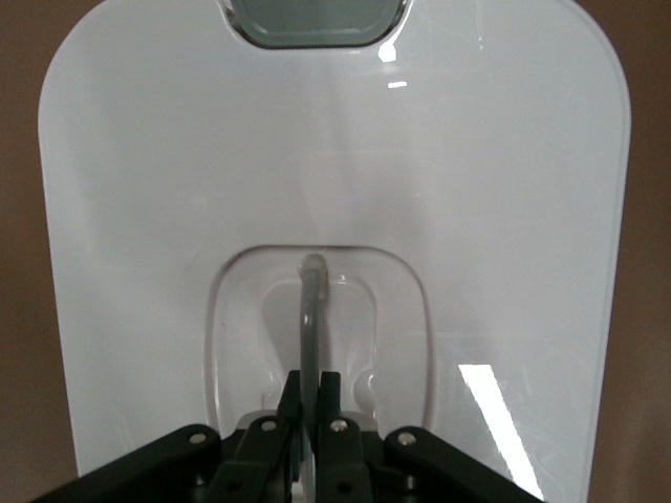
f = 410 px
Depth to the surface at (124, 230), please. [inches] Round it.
Roughly 7 in.
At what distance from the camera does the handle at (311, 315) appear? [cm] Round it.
I'd estimate 13 cm.
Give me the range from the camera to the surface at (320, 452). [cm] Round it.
The surface at (320, 452) sits about 10 cm away.
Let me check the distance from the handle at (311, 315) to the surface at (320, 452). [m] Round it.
Best guess: 0.04 m.
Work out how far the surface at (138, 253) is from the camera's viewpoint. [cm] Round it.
I'd say 17 cm.
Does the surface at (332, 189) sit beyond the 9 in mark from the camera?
no
